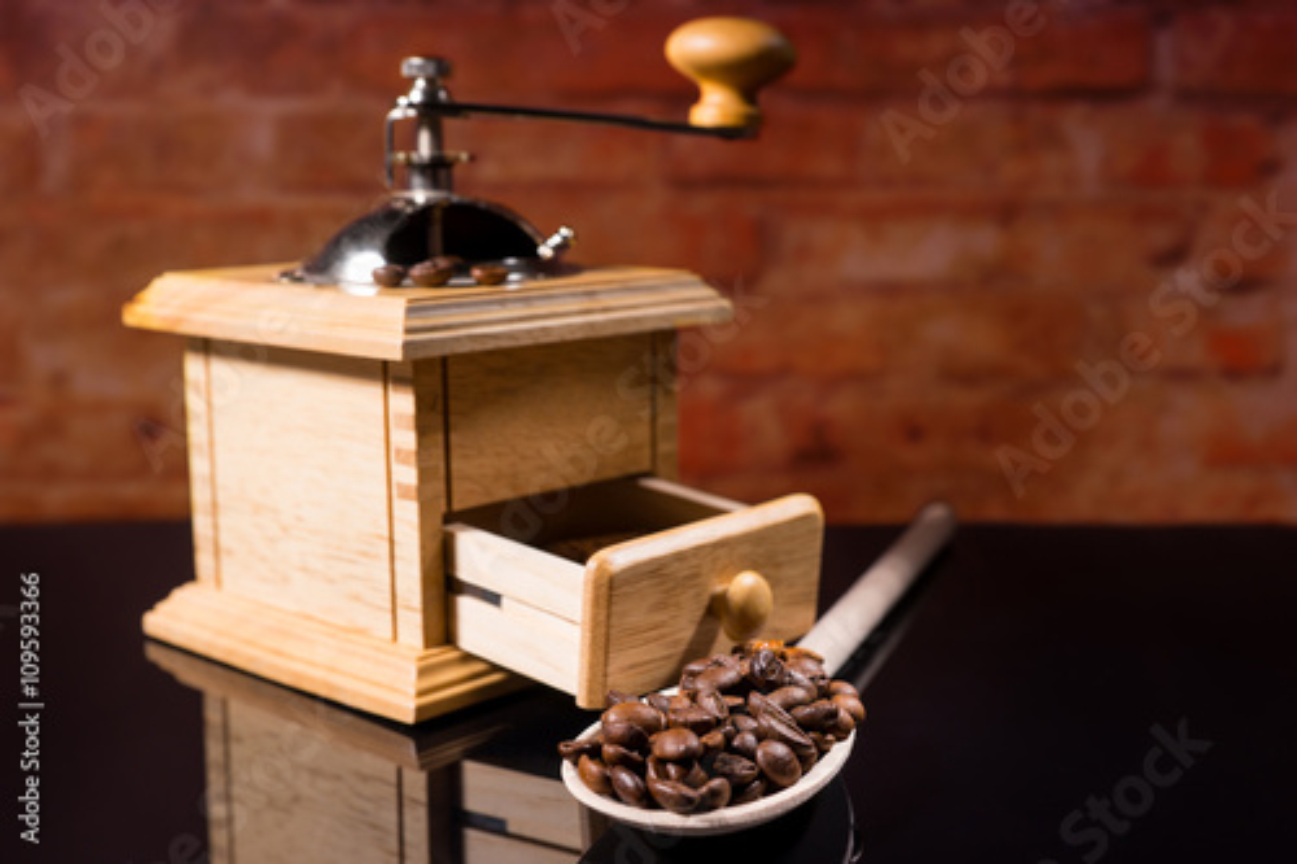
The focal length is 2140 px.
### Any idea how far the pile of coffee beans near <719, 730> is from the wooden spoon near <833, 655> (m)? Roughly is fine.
0.09

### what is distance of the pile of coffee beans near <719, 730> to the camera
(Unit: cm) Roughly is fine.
46

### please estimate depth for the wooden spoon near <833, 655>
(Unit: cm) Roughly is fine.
54

